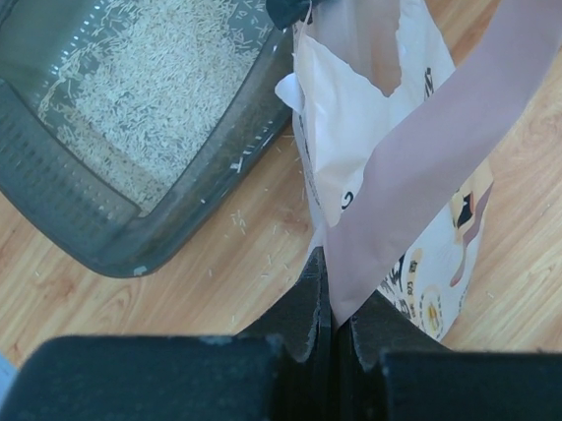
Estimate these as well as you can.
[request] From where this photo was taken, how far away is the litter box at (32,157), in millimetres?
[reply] 397 mm
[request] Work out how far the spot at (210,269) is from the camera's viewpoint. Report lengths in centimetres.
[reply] 43.4 cm
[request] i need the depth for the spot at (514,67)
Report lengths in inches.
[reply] 3.5 in
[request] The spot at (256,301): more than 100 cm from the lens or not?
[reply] no
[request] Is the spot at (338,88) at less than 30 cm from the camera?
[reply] yes
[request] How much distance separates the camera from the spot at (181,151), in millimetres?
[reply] 433 mm
